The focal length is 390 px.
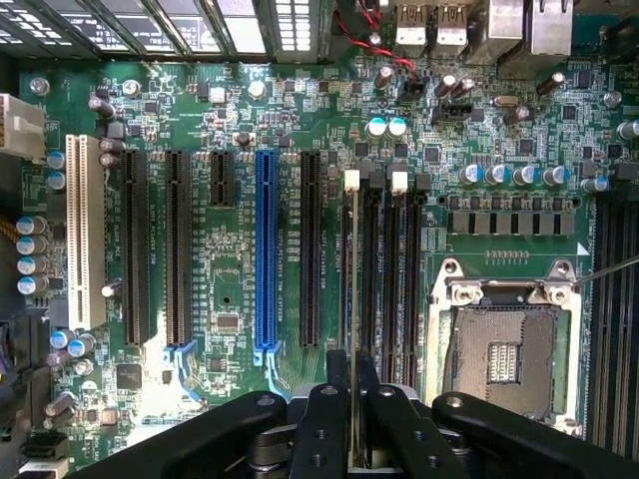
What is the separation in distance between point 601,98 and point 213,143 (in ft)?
0.614

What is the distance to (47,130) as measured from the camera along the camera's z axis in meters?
0.181

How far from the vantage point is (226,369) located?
18.9 cm

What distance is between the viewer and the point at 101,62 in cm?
18.0

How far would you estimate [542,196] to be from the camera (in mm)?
188

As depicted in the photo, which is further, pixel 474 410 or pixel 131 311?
pixel 131 311

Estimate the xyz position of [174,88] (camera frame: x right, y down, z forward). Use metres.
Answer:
(-0.067, -0.073, 0.182)

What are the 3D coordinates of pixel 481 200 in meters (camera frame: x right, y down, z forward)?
(0.078, -0.021, 0.187)

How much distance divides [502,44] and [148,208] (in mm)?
172

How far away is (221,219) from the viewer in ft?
0.609

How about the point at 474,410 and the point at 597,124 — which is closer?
the point at 474,410

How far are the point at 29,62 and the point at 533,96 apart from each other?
236 mm

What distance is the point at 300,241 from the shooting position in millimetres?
186

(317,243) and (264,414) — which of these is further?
(317,243)

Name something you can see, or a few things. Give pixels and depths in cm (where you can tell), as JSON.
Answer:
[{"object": "ram", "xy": [354, 278]}, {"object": "CPU socket", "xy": [505, 349], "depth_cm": 19.1}, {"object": "white latch", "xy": [350, 179], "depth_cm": 17.0}]

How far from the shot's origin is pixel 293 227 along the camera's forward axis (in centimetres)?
18.7

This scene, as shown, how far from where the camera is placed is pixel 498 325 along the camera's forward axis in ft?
0.621

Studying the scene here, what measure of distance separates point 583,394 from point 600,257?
6.9cm
